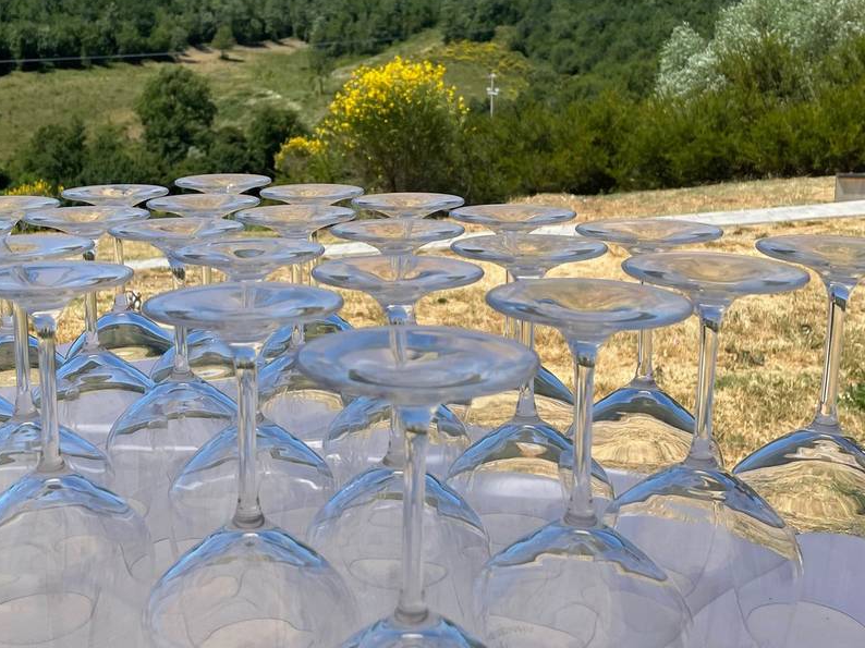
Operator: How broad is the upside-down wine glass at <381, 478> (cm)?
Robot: Approximately 7.2 centimeters.
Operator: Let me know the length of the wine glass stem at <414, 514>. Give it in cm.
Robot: Approximately 9.1 centimeters.
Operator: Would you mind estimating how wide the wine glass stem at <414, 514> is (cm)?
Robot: Approximately 0.7 centimeters.
